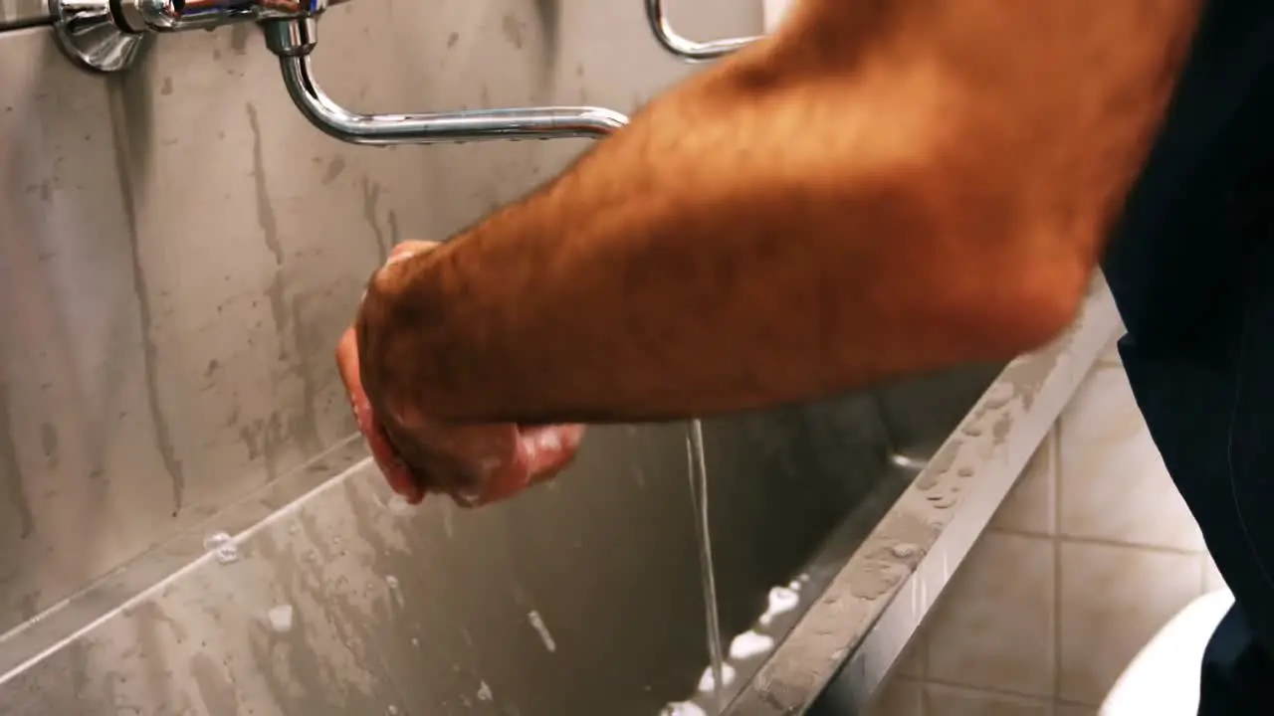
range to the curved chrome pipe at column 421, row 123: 38.4 inches.
